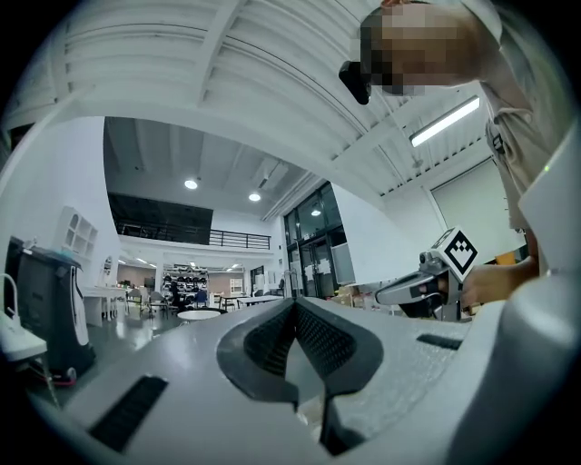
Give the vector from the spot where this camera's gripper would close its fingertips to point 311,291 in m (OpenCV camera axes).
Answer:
(0.841, 2.433, 5.222)

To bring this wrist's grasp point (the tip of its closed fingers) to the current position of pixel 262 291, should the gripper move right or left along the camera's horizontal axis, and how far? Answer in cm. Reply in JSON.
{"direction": "left", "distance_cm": 105.2}

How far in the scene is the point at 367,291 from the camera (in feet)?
9.624

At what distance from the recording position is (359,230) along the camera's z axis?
3.605m

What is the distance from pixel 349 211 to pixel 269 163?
3529mm

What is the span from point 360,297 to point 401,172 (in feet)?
9.496

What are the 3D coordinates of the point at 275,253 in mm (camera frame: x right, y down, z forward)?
(-858, 1259, 7373)

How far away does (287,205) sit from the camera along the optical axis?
672.4 cm

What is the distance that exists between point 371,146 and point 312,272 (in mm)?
4716

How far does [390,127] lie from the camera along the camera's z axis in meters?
1.210

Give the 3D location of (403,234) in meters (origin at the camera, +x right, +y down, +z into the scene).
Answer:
(2.599, 0.091, 2.650)

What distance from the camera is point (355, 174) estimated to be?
7.342ft

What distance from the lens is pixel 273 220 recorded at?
314.31 inches

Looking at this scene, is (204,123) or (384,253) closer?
(204,123)

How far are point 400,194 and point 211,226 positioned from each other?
7729mm

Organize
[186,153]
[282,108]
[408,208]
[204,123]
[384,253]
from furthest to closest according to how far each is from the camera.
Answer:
[186,153] > [384,253] > [408,208] > [282,108] > [204,123]

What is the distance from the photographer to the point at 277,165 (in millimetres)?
5110

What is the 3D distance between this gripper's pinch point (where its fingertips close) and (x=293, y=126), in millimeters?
1813

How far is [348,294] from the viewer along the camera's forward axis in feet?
10.081

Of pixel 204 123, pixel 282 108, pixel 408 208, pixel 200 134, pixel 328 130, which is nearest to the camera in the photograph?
pixel 204 123

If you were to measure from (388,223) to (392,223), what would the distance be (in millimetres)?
91

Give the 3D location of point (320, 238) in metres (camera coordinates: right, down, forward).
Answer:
(1.152, 0.294, 5.229)

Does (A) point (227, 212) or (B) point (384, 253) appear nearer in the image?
(B) point (384, 253)

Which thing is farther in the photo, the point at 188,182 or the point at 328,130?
the point at 188,182

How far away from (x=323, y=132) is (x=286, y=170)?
413.0 cm

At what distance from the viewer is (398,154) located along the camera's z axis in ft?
5.916

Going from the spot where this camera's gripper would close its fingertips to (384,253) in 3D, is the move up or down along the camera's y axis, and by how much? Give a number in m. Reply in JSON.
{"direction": "down", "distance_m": 0.516}
